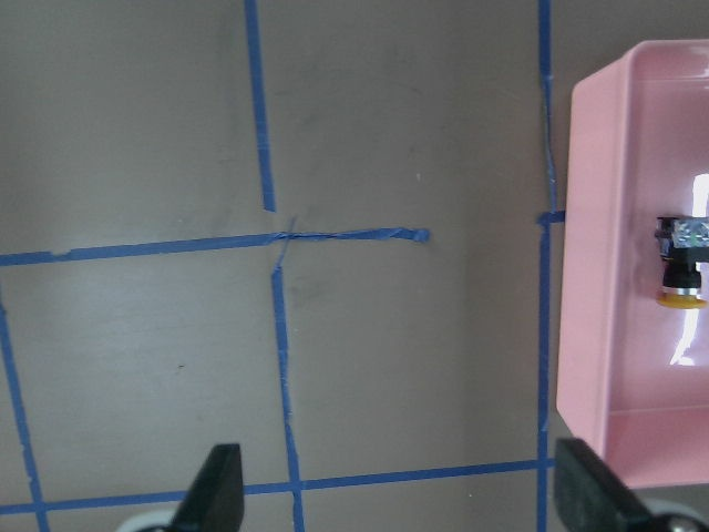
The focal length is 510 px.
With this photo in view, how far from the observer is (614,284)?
0.359 m

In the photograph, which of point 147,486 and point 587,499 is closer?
point 587,499

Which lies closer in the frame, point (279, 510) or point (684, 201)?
point (684, 201)

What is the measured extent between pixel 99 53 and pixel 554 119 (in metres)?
0.371

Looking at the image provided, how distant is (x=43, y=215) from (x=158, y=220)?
0.096m

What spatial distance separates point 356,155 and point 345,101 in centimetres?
4.4

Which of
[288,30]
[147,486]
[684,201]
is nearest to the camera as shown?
[288,30]

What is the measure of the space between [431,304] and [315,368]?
120 mm

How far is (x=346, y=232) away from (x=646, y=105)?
27.1cm

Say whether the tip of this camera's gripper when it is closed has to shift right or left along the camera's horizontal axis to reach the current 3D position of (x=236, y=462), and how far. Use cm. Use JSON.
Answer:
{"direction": "left", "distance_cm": 4.5}

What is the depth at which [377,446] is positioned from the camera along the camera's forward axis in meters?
0.483

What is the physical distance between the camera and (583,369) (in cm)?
41.2

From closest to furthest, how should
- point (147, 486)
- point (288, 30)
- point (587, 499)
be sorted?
point (587, 499), point (288, 30), point (147, 486)

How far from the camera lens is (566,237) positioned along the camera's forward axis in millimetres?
441

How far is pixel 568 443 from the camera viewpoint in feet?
0.455

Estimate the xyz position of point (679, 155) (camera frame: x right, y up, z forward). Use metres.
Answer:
(0.275, 0.095, 0.435)

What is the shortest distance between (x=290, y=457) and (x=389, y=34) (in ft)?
1.249

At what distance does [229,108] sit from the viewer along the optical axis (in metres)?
0.417

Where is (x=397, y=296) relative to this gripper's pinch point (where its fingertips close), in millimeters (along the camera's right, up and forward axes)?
(24, 32, 294)

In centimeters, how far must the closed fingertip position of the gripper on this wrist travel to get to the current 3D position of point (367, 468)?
35.3

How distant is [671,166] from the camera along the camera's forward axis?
0.437 meters

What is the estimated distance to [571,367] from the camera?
44.0 cm

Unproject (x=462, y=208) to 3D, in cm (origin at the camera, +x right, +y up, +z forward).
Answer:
(9.1, 5.0, 44.0)

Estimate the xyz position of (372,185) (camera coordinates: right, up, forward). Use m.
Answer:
(0.014, 0.069, 0.434)

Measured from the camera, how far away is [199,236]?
0.437 metres

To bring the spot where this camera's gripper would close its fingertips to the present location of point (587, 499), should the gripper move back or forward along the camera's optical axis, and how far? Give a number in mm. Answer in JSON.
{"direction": "back", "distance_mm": 36}

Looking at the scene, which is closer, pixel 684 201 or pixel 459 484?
pixel 684 201
